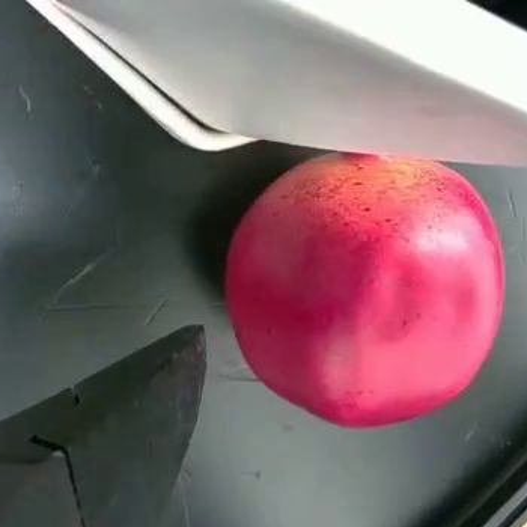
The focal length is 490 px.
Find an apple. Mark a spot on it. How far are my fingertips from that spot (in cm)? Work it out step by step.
Where the fingertips would meet: pixel (382, 352), depth ≈ 10.9 cm
Apple: pixel (365, 286), depth ≈ 10.6 cm
Ahead = object depth - fingertip depth = 10.6 - 10.9 = -0.3 cm
Right of the fingertips ≈ -0.4 cm
Down from the fingertips ≈ -1.5 cm
Straight-line distance = √(ahead² + right² + down²) = √((-0.3)² + (-0.4)² + (-1.5)²) = 1.6 cm
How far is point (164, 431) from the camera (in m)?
0.09
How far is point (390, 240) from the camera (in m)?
0.11
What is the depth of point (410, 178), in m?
0.12
